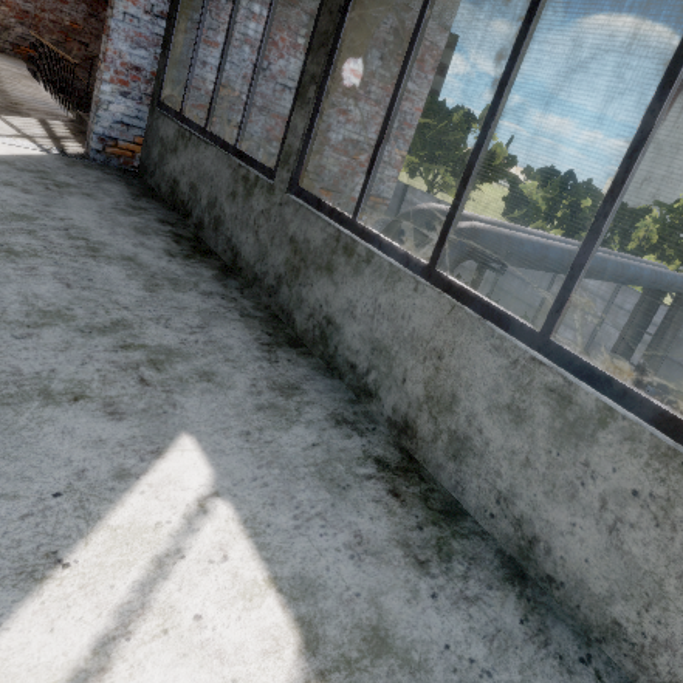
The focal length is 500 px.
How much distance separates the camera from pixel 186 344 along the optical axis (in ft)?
9.42

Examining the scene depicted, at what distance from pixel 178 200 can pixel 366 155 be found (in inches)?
146

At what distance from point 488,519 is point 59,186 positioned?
4.59 m

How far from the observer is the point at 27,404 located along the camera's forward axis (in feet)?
6.91

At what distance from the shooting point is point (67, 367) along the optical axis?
7.81 ft

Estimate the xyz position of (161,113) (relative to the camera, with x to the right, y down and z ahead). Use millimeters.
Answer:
(-1970, -2544, 5495)

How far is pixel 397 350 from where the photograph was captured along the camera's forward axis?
8.69ft

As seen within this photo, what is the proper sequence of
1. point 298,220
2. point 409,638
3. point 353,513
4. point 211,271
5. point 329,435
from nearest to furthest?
point 409,638 → point 353,513 → point 329,435 → point 298,220 → point 211,271

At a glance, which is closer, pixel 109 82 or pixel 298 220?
pixel 298 220

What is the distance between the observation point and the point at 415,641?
1667mm

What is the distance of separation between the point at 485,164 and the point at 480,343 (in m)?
29.1

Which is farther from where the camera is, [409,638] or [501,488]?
[501,488]

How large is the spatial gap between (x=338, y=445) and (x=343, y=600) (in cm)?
81

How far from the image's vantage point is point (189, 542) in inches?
69.2

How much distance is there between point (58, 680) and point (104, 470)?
71cm

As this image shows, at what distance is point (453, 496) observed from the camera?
2.37 metres

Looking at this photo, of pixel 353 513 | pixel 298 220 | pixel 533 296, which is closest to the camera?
pixel 353 513

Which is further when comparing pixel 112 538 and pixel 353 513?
pixel 353 513

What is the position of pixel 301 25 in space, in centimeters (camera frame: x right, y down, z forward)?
(-51, -412, 616)

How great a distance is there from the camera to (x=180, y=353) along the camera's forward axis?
2765 millimetres

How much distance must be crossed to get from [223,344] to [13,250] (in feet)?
4.89

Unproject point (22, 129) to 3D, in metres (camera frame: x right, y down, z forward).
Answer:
(-3.79, -2.57, 6.12)

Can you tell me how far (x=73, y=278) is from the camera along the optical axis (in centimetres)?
317
